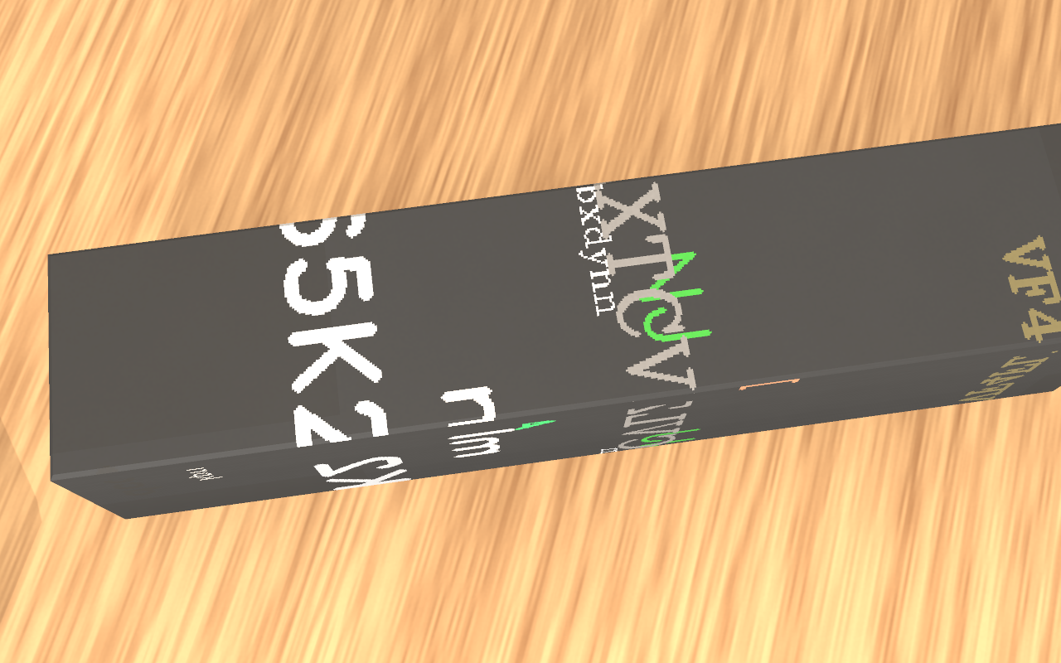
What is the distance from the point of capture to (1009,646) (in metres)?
0.23

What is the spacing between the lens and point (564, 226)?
0.22 m

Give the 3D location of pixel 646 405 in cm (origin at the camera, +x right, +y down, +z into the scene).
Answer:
(2.0, 1.3, 21.2)

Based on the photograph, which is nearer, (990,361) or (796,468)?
(990,361)

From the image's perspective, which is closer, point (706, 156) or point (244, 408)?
point (244, 408)

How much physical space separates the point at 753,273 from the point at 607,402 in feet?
0.12

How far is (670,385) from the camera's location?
207mm

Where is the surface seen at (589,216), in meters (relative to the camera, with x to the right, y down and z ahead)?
(0.011, -0.021, 0.218)

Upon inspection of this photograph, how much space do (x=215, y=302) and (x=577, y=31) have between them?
0.11 m

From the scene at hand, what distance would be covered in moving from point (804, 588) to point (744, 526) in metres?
0.02

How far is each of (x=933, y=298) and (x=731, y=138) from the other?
0.07 meters

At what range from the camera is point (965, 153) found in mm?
221

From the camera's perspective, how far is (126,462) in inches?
8.02

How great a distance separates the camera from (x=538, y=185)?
0.27 m

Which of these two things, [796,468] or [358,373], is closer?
[358,373]

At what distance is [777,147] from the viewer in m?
0.27

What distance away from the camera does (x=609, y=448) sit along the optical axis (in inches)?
9.49
